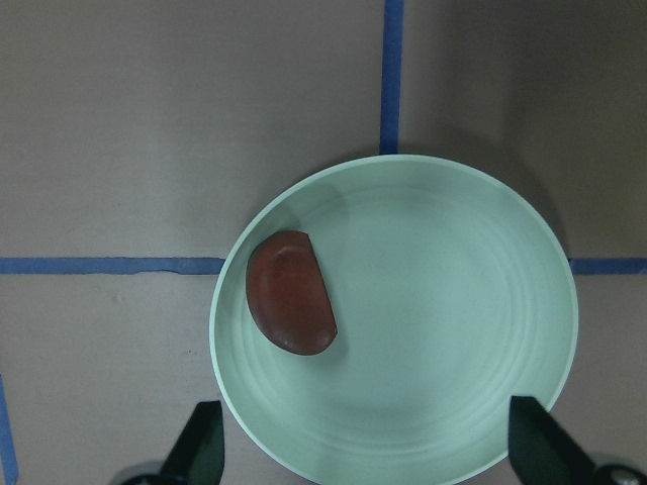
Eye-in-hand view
What's the distance to the spot at (x=576, y=55) from the camera position? I need it in meters.
Answer:
0.243 metres
Is the reddish-brown bun at (x=290, y=307) in front of the green bowl at (x=455, y=303), as seen from the camera? Write 1 for yes and 0 for no.
Answer:
1
Kindly provide the distance between the green bowl at (x=455, y=303) and the reddish-brown bun at (x=290, y=307). I need it in meters.
Answer:
0.100 metres
What distance is the spot at (x=304, y=80) from the camera at? I need it in meters.
Answer:
0.244 metres
Depth estimate for the spot at (x=450, y=451), please. I need it in meters.
Answer:
0.283 metres
If I'm looking through this camera, how far away is the spot at (x=151, y=133)? I need it in meters.
Answer:
0.250 metres
